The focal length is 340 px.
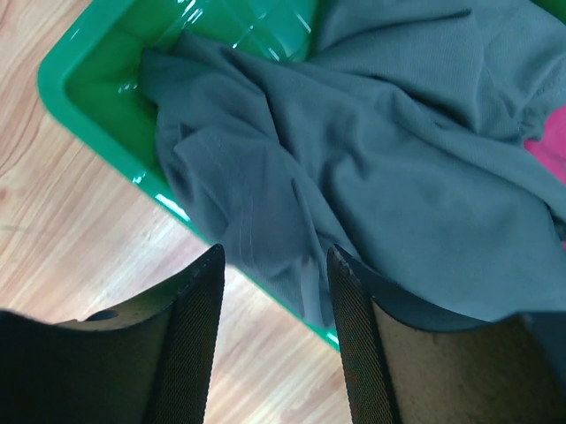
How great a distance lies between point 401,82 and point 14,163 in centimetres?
24.2

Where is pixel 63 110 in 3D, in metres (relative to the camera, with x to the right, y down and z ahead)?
(-0.097, -0.045, 0.152)

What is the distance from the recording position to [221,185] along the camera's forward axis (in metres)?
0.163

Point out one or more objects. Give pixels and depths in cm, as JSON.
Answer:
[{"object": "green plastic tray", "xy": [89, 88], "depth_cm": 16.6}, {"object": "crumpled charcoal-grey t-shirt", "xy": [398, 177], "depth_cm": 19.9}]

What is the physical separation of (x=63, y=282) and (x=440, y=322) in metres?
0.261

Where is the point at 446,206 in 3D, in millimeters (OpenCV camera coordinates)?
(101, -3, 206)

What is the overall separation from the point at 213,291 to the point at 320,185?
4.11 inches

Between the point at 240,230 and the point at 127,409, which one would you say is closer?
the point at 127,409

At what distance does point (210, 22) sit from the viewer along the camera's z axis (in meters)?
0.199

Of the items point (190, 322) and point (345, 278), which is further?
point (345, 278)

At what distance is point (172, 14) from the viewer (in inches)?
7.20

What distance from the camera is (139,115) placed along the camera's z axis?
0.186 m

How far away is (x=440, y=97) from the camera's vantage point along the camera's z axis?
193mm

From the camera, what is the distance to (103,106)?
168 mm

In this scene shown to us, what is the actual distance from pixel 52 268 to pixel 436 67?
11.05 inches

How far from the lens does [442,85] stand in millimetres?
190

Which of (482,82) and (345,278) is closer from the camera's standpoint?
(345,278)

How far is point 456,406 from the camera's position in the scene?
46mm
